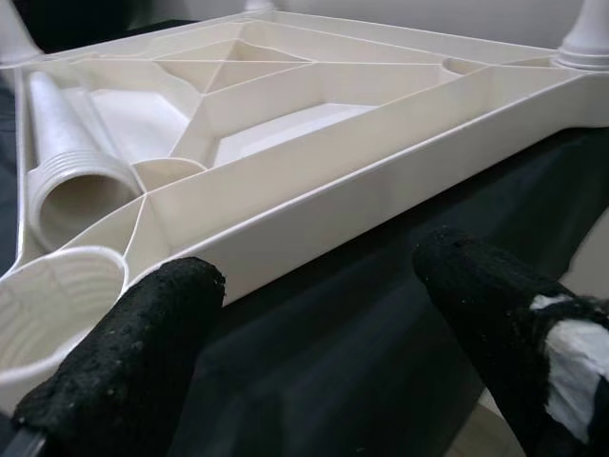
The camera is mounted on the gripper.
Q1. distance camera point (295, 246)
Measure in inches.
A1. roughly 6.3 in

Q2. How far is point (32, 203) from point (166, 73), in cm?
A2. roughly 27.2 cm

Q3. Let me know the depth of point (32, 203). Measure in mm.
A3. roughly 151 mm

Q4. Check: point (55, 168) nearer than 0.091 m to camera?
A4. nope

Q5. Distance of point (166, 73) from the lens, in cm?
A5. roughly 38.0 cm

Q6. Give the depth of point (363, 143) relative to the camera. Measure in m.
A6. roughly 0.214 m

